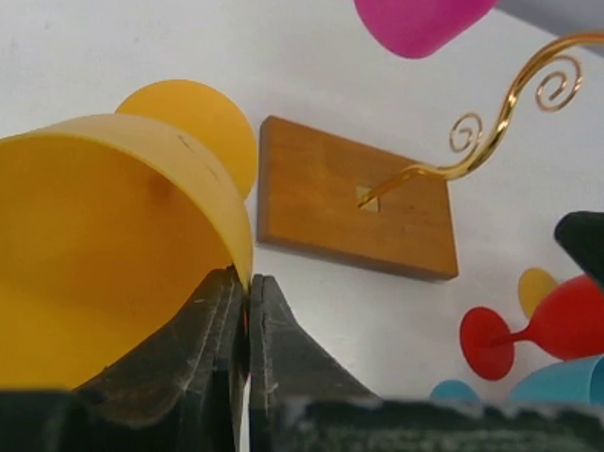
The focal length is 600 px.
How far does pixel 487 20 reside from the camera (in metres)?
0.81

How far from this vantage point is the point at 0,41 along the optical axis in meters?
0.45

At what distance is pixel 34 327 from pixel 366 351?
1.341 feet

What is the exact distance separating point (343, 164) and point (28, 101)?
28.0cm

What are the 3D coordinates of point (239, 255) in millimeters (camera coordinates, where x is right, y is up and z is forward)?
(-15, -7, 138)

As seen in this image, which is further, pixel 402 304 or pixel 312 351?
pixel 402 304

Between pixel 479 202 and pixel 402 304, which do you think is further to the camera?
pixel 479 202

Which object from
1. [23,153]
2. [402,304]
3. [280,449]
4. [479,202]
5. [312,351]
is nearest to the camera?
[280,449]

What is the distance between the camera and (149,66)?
517mm

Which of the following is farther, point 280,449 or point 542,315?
point 542,315

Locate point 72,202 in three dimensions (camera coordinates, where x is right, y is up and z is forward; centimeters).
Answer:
(-6.8, 0.7, 17.3)

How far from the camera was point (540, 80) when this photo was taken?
2.719 feet

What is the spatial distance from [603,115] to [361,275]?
21.15 inches

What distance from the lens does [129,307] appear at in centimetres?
17.9

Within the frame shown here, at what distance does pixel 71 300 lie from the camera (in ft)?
0.56

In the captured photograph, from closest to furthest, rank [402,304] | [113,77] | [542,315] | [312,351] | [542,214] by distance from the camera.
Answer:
1. [312,351]
2. [113,77]
3. [542,315]
4. [402,304]
5. [542,214]

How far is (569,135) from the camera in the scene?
0.82 meters

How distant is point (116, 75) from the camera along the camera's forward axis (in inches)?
19.60

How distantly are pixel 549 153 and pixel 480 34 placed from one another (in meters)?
0.18

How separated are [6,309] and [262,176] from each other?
0.38m

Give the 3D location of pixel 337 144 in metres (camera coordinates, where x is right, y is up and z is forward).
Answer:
(0.033, 0.078, 0.572)

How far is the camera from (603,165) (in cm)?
84.0

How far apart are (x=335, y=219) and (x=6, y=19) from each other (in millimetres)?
322
